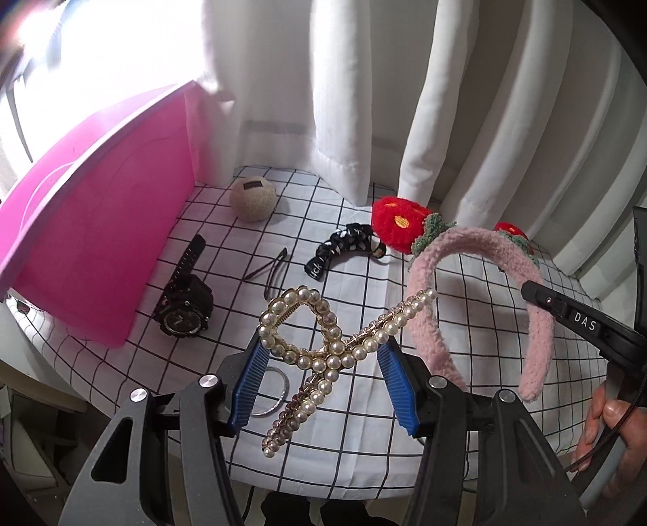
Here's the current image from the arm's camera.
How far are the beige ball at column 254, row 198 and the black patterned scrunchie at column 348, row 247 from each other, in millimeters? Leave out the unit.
137
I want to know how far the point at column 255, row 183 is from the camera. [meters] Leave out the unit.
0.316
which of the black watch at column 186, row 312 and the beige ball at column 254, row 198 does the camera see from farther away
beige ball
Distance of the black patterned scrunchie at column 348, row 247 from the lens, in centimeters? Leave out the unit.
30.6
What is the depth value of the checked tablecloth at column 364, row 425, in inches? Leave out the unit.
7.8
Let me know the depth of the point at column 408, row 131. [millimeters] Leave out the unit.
317
